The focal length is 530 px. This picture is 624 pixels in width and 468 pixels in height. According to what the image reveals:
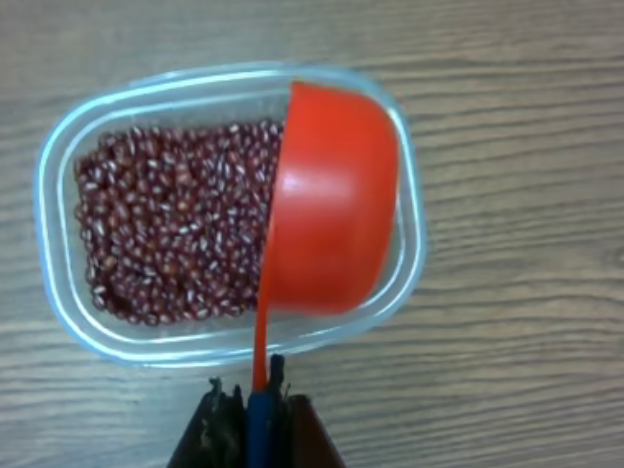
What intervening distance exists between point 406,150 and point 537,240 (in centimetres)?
12.8

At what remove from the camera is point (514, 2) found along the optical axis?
317mm

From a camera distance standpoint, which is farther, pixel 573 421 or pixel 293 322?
pixel 573 421

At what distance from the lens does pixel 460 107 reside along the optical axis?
0.310 m

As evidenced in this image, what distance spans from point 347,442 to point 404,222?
137mm

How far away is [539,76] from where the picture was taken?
31.8 centimetres

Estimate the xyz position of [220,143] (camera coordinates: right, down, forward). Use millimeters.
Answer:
(-44, -44, 256)

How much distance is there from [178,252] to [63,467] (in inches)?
5.38

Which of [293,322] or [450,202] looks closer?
[293,322]

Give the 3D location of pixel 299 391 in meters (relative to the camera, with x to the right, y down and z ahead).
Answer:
(-0.007, 0.086, 0.292)

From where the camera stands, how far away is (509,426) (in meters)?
0.308

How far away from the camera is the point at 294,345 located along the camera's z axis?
0.741 feet

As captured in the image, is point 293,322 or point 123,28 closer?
point 293,322

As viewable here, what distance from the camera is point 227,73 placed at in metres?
0.218

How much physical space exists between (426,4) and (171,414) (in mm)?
271

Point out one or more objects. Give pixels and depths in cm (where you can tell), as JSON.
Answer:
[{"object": "beans", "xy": [171, 220], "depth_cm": 24.6}, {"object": "orange-red scoop", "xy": [327, 206]}, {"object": "clear tub", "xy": [66, 181]}]

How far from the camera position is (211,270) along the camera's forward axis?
0.830 ft

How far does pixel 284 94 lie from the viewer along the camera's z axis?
231 millimetres
